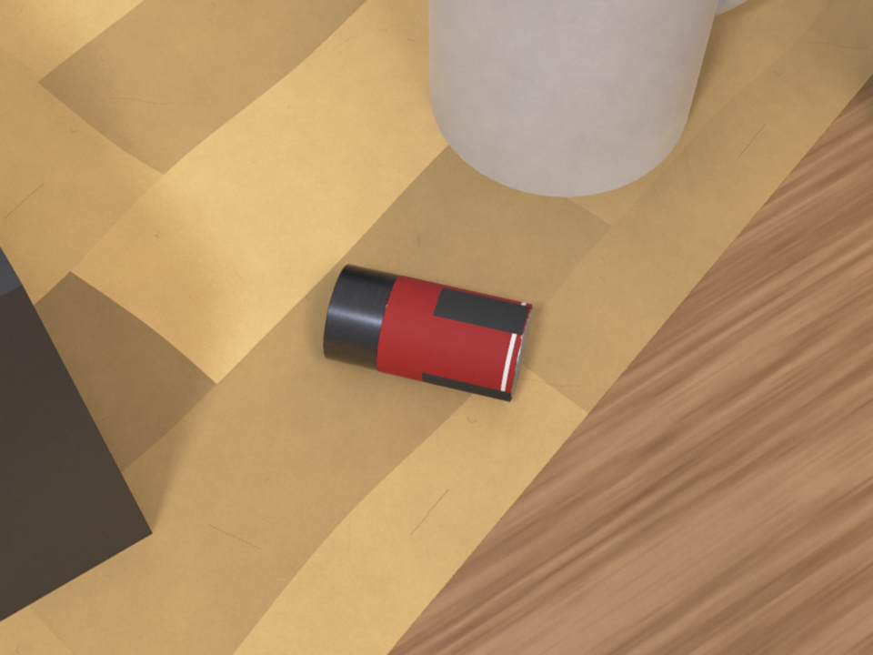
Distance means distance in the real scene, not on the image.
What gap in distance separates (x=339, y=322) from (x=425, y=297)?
2.3 centimetres

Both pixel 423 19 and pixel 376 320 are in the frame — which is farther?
pixel 423 19

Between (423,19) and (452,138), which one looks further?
(423,19)

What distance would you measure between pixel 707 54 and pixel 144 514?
0.218 meters

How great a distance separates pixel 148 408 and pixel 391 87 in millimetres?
125

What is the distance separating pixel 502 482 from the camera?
1.112 feet

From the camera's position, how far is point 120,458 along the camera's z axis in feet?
1.123

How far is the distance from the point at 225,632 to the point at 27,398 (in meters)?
0.092

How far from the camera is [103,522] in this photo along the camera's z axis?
0.312 metres

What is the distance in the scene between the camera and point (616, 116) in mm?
353

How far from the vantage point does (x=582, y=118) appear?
0.351m

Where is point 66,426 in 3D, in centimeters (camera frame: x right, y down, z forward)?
(-7.6, 2.0, 27.1)

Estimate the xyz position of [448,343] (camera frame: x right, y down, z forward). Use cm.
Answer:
(0.3, 0.4, 33.2)

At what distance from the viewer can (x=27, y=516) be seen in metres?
0.290

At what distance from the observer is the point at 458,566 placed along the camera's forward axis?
328 mm

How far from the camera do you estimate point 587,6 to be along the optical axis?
31.5 cm

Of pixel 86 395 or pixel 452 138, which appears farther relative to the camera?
pixel 452 138

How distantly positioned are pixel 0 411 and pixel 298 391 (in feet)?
0.358

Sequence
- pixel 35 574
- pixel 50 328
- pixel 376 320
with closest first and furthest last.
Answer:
pixel 35 574
pixel 376 320
pixel 50 328

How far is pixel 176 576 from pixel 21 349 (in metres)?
0.103

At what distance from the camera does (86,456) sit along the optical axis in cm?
28.4

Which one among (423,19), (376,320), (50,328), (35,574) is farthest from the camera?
(423,19)

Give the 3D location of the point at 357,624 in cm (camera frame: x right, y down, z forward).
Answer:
(-1.9, 7.2, 32.1)
